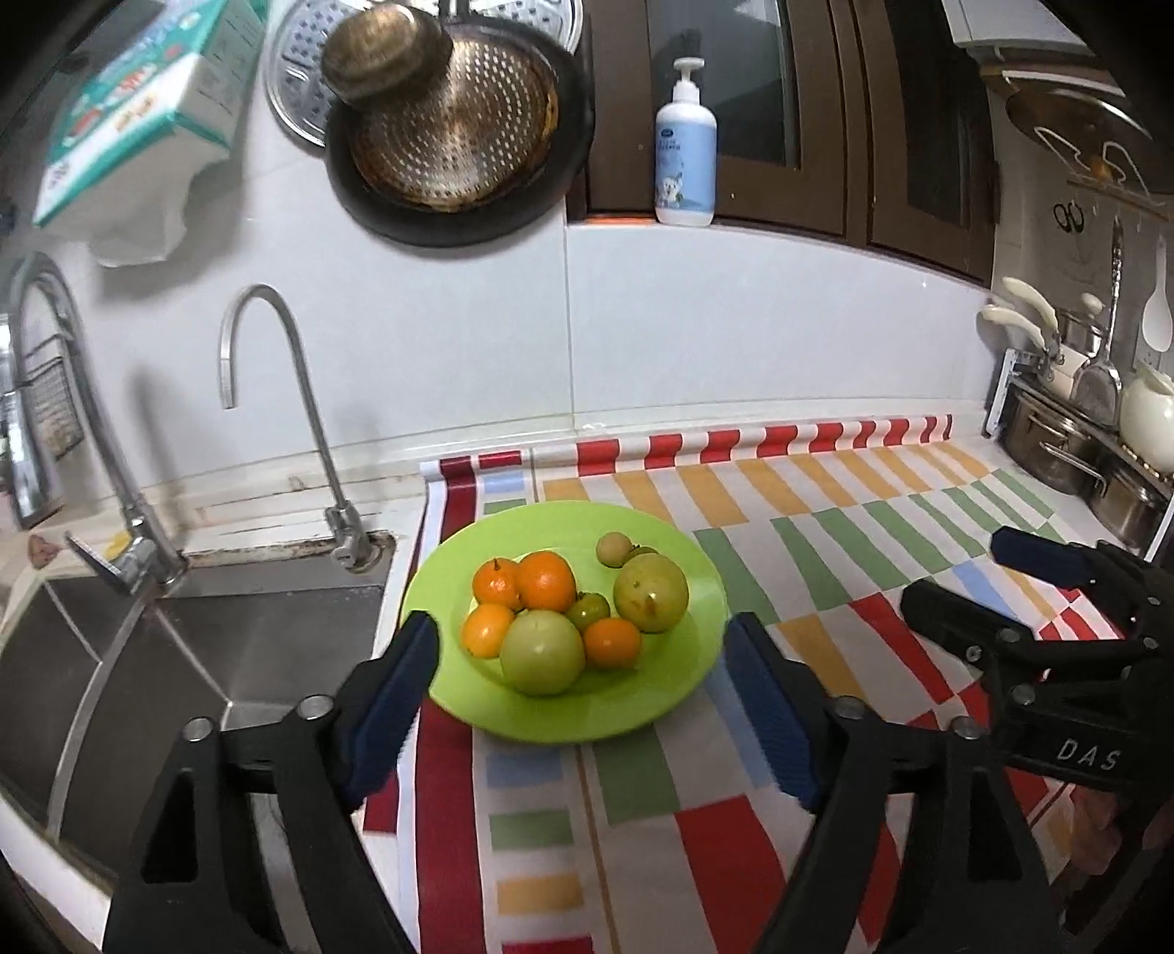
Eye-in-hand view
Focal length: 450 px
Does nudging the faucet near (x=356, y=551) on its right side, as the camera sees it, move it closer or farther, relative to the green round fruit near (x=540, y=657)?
Farther

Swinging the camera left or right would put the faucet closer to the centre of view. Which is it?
Left

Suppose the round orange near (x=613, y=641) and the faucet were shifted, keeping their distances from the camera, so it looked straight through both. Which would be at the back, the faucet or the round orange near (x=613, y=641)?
The faucet

